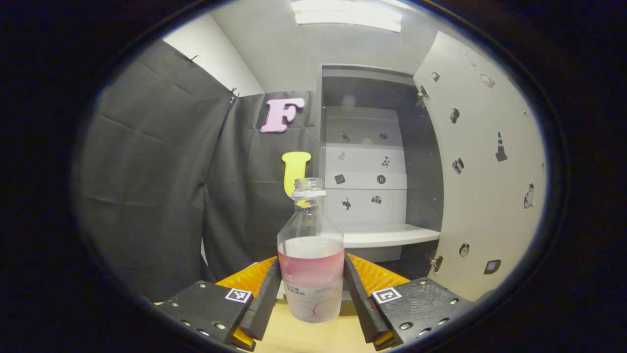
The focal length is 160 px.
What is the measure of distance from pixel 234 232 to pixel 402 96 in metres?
1.233

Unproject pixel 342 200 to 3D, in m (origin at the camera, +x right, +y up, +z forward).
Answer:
(0.122, -0.103, 0.637)

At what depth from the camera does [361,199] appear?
626 mm

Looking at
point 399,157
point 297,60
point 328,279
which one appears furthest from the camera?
point 297,60

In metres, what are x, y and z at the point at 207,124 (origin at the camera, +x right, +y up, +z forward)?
(-0.749, 0.434, 0.873)

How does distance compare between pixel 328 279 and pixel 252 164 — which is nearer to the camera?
pixel 328 279

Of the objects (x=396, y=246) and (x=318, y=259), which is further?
(x=396, y=246)

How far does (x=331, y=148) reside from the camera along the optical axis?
690 mm

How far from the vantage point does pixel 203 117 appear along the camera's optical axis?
0.815 meters

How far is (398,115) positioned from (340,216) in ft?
2.073

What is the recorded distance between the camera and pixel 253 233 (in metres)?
0.842

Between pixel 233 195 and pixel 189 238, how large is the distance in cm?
44.7

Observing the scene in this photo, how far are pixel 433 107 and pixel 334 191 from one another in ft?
1.746

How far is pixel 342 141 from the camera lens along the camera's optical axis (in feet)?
2.266

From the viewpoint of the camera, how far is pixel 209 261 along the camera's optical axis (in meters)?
0.800

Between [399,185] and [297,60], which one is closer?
[399,185]

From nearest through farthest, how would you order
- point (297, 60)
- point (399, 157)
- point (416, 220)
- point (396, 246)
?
point (416, 220) < point (396, 246) < point (399, 157) < point (297, 60)

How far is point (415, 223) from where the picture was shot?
483mm

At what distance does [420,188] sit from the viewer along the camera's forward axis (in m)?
0.480

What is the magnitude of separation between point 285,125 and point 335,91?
495 millimetres

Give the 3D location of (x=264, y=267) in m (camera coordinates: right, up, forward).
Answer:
(-0.042, -0.088, 0.111)

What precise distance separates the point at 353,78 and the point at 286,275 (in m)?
0.634

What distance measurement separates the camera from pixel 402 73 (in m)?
0.406
